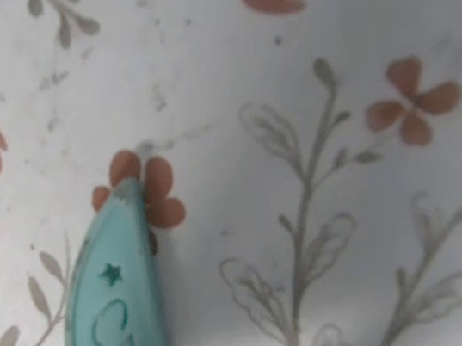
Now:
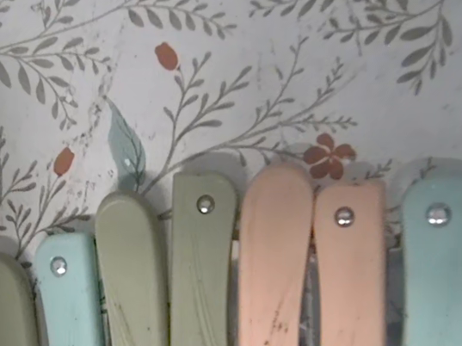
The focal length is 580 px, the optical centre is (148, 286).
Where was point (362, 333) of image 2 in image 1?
out of view
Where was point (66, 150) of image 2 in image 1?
out of view
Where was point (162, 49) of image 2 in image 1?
out of view
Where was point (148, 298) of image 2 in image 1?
out of view
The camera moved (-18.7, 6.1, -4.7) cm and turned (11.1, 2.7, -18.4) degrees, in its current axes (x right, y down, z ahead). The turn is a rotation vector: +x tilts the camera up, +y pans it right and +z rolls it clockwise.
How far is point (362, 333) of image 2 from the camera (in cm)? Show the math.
Same point in image 1: out of view, so can't triangulate
Depth by eye: about 17.7 cm
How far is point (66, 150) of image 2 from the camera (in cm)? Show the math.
Same point in image 1: out of view, so can't triangulate
Depth by eye: about 21.3 cm
